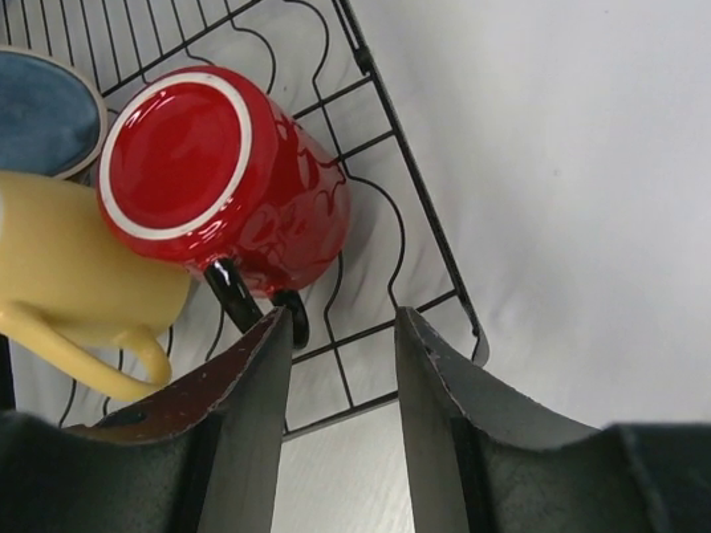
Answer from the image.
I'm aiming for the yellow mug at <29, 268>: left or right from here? Left, I think.
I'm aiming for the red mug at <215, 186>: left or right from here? Left, I think.
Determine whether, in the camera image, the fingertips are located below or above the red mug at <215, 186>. In the camera image, the fingertips are below the red mug at <215, 186>.
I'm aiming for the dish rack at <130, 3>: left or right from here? Left, I think.
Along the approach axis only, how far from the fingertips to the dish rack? The dish rack: 29.8 centimeters.
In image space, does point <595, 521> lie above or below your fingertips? Point <595, 521> appears below the fingertips in the image.
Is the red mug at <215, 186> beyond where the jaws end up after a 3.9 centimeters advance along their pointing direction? yes
